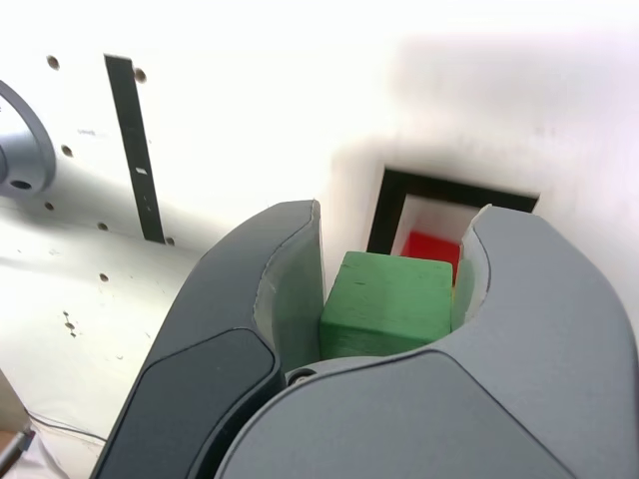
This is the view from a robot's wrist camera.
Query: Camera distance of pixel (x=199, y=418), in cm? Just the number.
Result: 6.1
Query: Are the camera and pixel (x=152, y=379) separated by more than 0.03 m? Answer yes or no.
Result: yes
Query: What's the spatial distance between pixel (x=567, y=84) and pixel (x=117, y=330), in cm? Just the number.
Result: 45.9
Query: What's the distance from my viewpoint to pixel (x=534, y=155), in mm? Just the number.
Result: 227
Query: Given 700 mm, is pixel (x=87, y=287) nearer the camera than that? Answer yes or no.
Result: yes
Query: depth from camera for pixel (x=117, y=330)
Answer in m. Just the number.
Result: 0.431
